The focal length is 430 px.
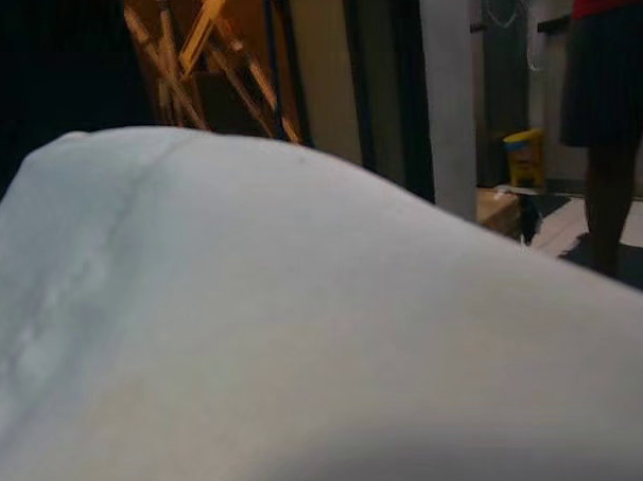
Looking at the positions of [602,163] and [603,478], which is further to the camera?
[602,163]

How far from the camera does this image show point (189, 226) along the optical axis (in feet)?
0.221

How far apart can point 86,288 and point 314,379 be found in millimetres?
39

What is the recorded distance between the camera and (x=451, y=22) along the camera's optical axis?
0.993m

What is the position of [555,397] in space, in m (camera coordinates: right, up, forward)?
(0.033, -0.022, 0.060)

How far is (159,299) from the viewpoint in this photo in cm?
6.3

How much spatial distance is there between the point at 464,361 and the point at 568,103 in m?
1.134

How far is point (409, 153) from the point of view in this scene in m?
0.997

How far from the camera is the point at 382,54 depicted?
3.058 feet

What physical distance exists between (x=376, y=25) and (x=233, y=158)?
961mm

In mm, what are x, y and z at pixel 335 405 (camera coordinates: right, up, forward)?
(2, -23, 61)

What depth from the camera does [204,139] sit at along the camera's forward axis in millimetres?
82

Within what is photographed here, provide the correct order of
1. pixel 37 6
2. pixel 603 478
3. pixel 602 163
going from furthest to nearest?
1. pixel 602 163
2. pixel 37 6
3. pixel 603 478

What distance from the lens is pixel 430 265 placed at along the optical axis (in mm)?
67

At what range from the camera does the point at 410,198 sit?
0.270ft

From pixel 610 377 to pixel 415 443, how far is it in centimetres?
3.0

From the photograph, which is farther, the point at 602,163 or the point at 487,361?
the point at 602,163

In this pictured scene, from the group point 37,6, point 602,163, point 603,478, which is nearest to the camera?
point 603,478

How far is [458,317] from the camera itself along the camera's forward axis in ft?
0.209

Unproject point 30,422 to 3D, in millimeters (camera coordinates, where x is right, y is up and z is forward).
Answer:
(-42, -26, 63)

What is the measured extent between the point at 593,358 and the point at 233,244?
0.183ft

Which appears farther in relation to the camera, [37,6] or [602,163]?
[602,163]
